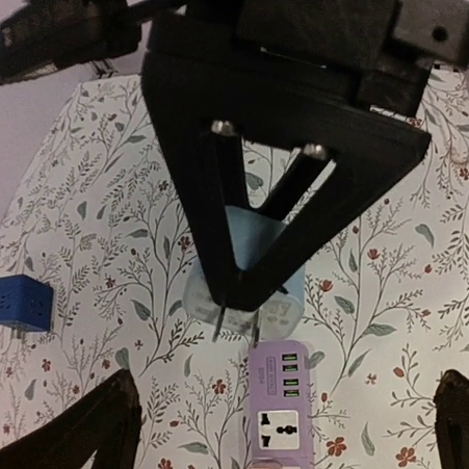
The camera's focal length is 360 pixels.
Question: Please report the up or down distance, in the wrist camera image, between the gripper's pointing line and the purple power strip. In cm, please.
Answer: 17.0 down

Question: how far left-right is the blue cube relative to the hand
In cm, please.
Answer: 31.1 left

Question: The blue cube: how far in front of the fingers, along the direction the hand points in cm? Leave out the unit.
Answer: 19.2

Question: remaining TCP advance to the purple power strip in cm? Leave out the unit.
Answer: 11.1

